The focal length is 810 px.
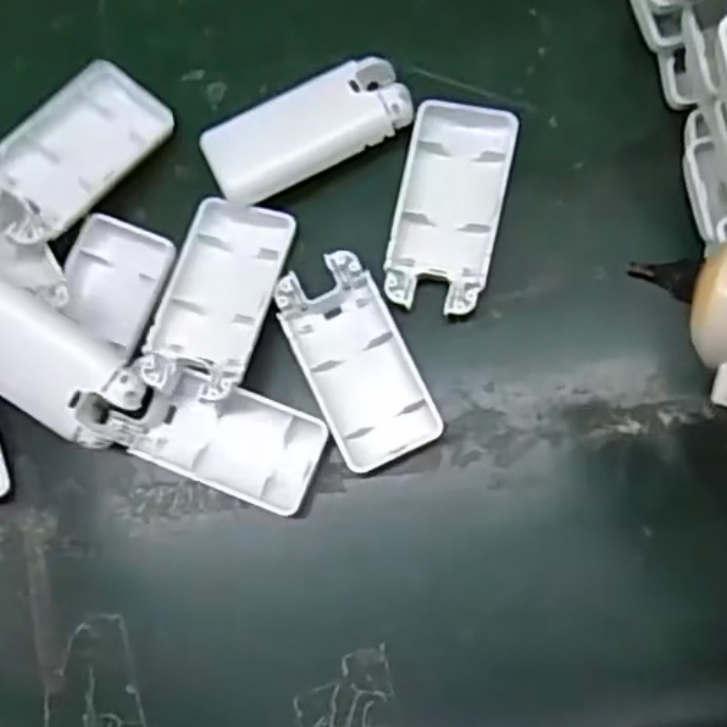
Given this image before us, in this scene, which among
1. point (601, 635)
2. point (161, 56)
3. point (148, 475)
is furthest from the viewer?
point (161, 56)

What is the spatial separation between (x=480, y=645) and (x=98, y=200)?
10.35 inches

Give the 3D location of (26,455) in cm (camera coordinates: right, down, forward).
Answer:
(-15.5, 4.4, 37.6)

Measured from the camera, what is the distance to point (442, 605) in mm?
338

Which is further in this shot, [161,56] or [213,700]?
[161,56]

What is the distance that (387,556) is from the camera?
34.8 centimetres

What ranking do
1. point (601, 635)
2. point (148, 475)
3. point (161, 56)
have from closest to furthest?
point (601, 635), point (148, 475), point (161, 56)

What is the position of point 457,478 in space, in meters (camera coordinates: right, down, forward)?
(0.042, 0.052, 0.353)

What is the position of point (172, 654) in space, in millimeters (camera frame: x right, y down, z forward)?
(-86, 131, 354)

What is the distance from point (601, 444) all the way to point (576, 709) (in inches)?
4.53

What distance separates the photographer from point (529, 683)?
1.077 feet

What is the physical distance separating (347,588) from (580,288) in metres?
0.17

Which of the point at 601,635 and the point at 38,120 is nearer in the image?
the point at 601,635

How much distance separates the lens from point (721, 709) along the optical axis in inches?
12.67

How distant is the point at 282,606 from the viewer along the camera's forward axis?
35.2 centimetres

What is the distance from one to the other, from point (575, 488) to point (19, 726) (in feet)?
0.89

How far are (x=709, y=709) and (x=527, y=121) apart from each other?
0.28 m

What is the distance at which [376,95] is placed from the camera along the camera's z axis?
0.38m

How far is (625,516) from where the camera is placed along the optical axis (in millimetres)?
345

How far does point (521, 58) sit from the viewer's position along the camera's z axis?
397mm

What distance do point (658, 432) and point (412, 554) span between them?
0.394 feet

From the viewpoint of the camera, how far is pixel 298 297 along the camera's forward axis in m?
0.37

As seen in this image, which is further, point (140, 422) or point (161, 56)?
point (161, 56)
